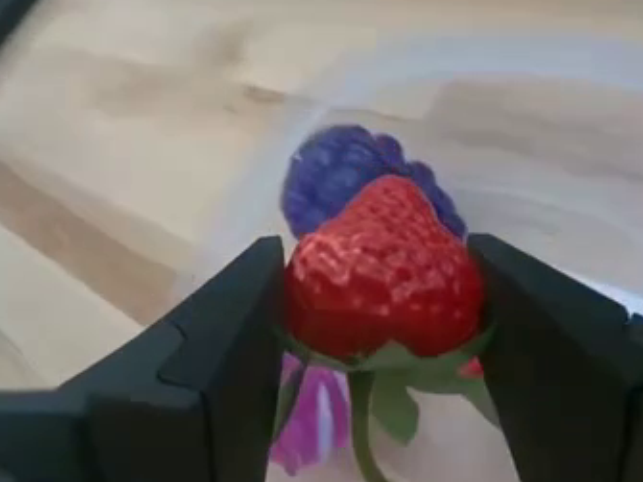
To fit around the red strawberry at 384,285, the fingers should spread 2.8 centimetres.
